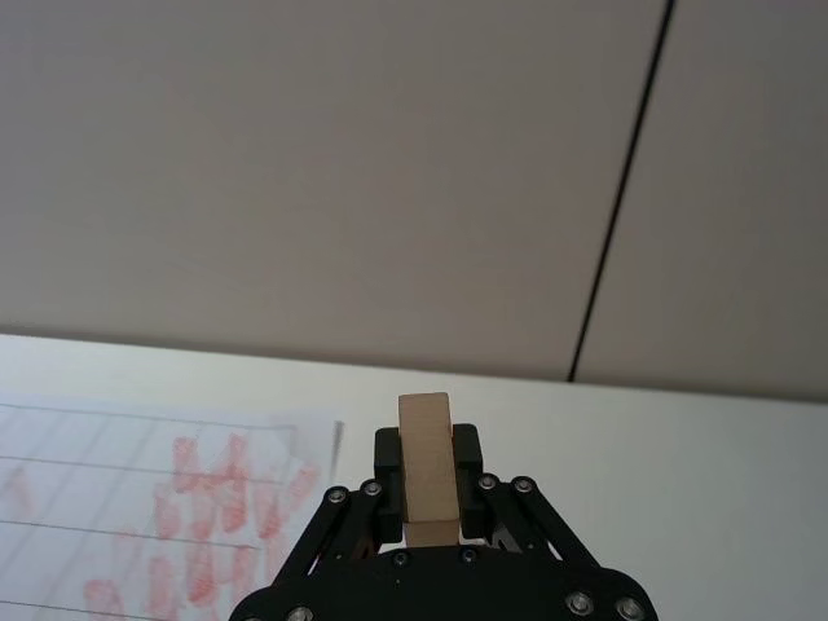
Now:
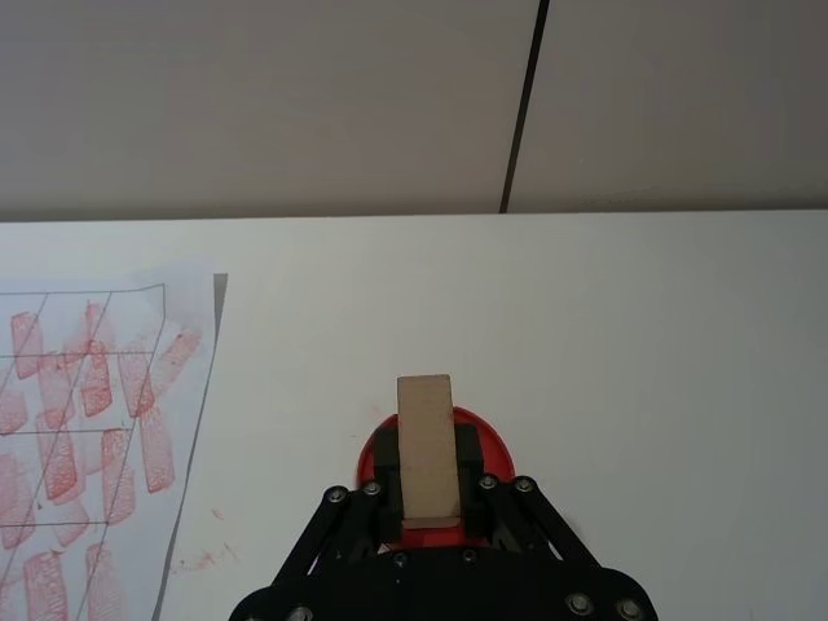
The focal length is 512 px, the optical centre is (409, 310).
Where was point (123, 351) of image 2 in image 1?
[258, 479]
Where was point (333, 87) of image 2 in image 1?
[445, 287]
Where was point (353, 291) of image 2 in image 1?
hidden
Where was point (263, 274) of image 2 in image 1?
[372, 425]
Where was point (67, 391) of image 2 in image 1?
[212, 508]
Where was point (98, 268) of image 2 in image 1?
[244, 407]
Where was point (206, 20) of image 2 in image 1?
[361, 241]
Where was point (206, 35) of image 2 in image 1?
[359, 250]
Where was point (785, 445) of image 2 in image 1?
out of view
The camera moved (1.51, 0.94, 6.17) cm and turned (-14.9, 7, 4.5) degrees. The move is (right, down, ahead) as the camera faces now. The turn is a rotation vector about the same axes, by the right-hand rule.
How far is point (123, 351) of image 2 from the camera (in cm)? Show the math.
Same point in image 1: (258, 479)
Lens distortion: small
Without the rotation = (258, 479) rotated by (14.9, -7, -4.5) degrees = (206, 358)
Shift in x = 206 - 123 = 83 px
Pixels from centre = 206 - 409 = -203 px
Depth = (focal length · move right - pixels from centre · move ahead) / shift = (512 · 1.51 - (-203) · 6.17) / 83 = (773.12 - (-1252.51)) / 83 = 2025.63 / 83 = 24.4 cm
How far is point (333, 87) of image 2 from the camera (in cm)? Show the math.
Same point in image 1: (445, 287)
Lens distortion: small
Without the rotation = (445, 287) rotated by (14.9, -7, -4.5) degrees = (375, 148)
Shift in y = 148 - 87 = 61 px
Pixels from centre = 148 - 310 = -162 px
Depth = (focal length · move down - pixels from centre · move ahead) / shift = (512 · 0.94 - (-162) · 6.17) / 61 = (481.28 - (-999.54)) / 61 = 1480.82 / 61 = 24.3 cm
